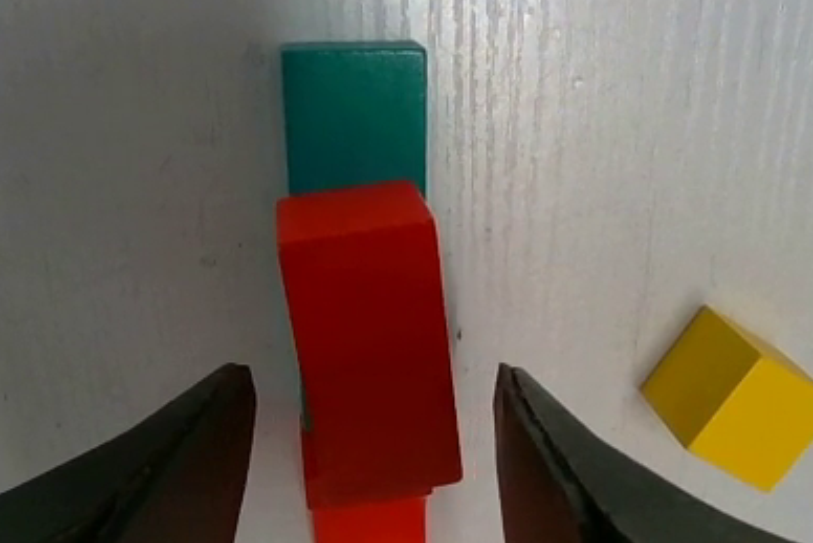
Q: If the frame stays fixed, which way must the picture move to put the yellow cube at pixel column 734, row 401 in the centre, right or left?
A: left
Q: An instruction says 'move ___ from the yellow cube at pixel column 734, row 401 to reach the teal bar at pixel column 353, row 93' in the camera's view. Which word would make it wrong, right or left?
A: right
